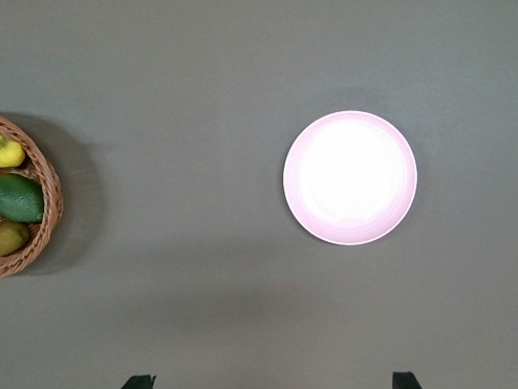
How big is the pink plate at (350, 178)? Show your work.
True size ≈ 20.1 cm
Opposite edges: (350, 110), (350, 245)
Size in pixels = 245 − 110 = 135 px
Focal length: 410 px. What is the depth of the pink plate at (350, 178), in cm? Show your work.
Distance from the camera = focal length × true size / size in pixels = 410 × 20.1 / 135 = 61.0 cm
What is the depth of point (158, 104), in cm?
61.5
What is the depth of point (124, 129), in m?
0.621
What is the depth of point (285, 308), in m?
0.655
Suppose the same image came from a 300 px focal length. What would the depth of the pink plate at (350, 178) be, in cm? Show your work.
Distance from the camera = focal length × true size / size in pixels = 300 × 20.1 / 135 = 44.7 cm
